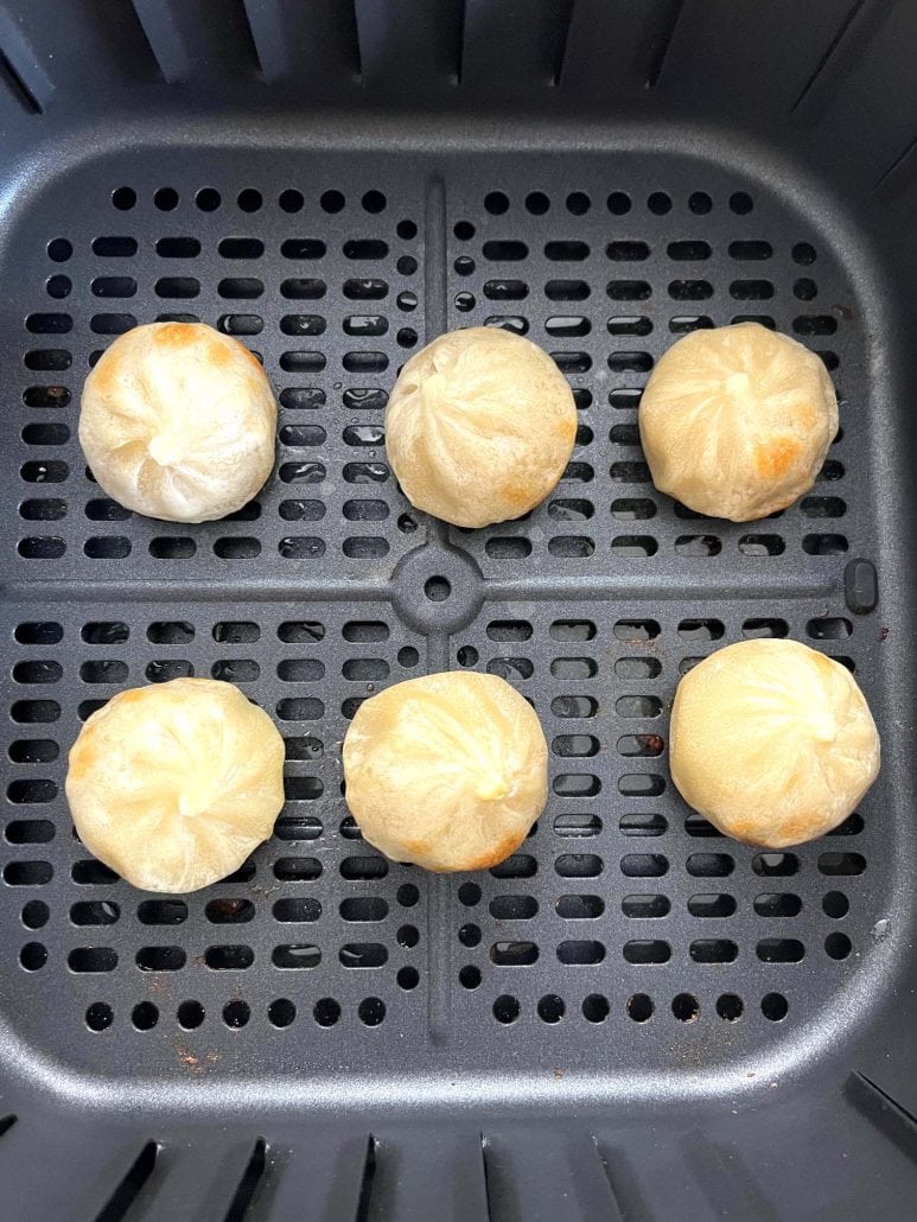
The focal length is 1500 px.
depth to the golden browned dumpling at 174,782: 34 cm.
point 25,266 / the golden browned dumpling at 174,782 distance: 14 cm.
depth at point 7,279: 38 cm.
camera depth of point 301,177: 38 cm.
